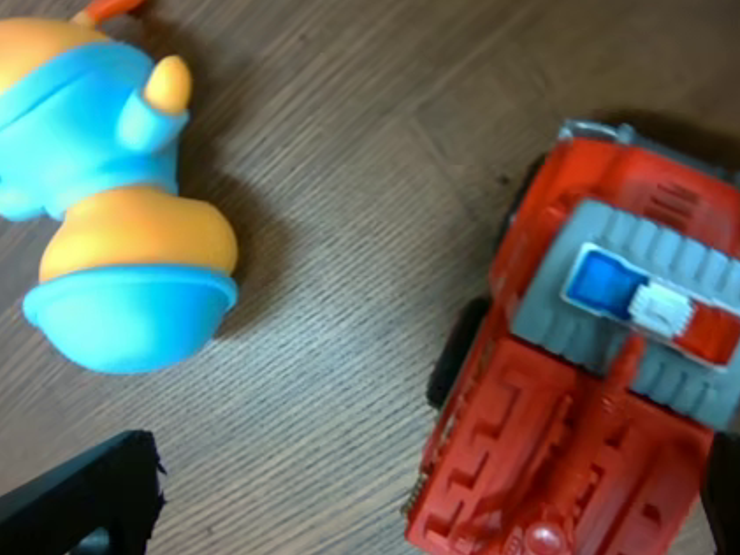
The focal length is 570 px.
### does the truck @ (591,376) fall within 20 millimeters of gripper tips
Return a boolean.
false

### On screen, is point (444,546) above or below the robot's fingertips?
below

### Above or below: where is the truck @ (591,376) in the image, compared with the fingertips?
above

